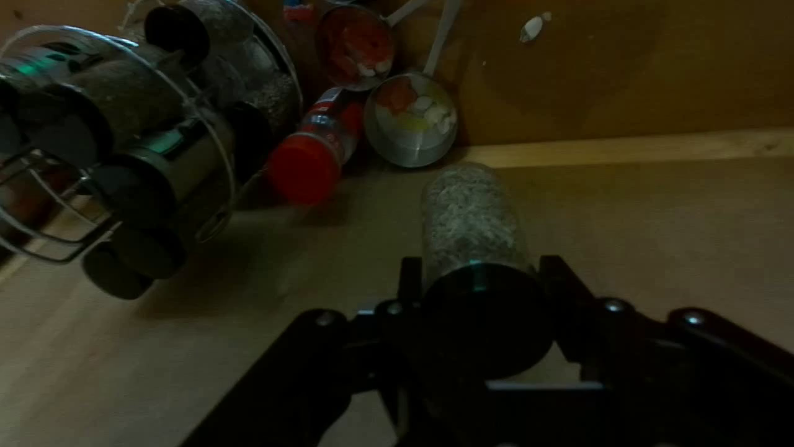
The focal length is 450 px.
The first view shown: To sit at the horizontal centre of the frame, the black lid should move right.
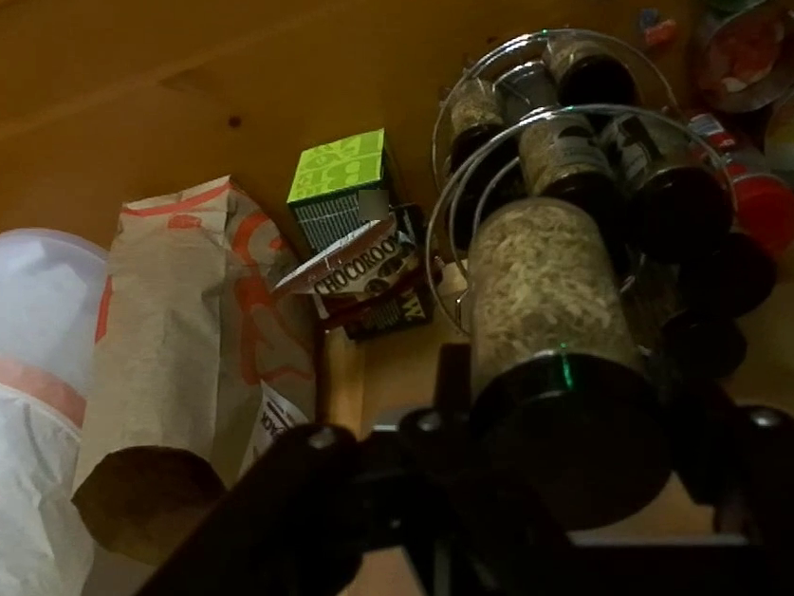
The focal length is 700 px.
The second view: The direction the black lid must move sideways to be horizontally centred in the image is left.
